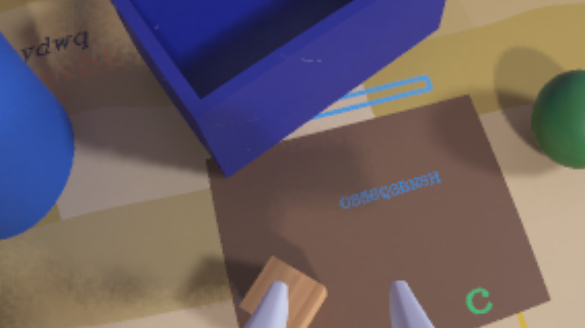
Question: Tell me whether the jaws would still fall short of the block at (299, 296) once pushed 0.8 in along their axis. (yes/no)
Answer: yes

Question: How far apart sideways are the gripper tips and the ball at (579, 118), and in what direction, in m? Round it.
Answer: Roughly 0.09 m right for the ball at (579, 118).

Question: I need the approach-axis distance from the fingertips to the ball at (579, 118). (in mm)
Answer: Estimated 64 mm.

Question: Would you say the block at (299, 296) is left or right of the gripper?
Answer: Left!

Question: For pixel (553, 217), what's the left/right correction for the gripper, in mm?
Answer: About 87 mm right.

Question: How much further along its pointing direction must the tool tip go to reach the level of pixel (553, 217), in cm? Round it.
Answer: About 7 cm along the axis.

